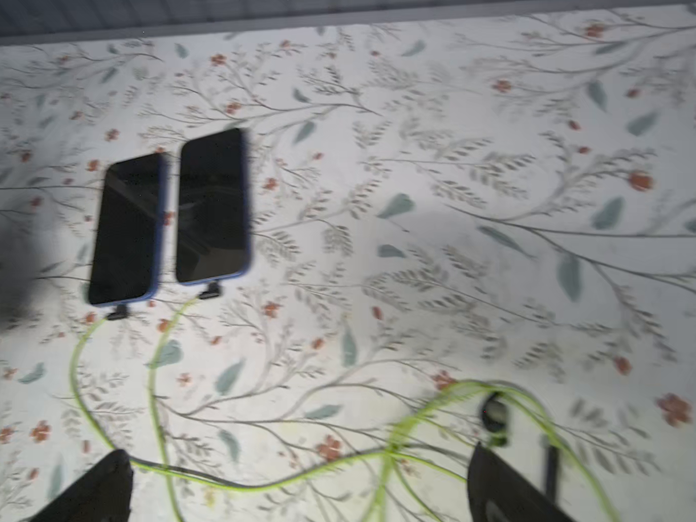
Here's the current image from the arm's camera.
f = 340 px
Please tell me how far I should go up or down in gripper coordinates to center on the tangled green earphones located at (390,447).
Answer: down by 10.9 cm
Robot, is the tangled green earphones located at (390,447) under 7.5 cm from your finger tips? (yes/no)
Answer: no
